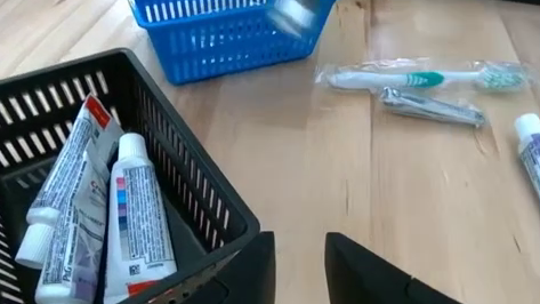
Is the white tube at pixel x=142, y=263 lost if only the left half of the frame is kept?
No.

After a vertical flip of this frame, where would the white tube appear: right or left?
Left.

